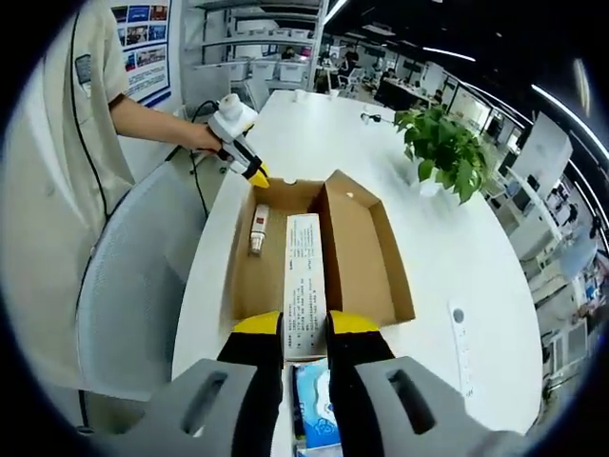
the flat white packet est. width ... 2.6 centimetres
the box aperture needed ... 2.5 centimetres
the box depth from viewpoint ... 14.1 centimetres
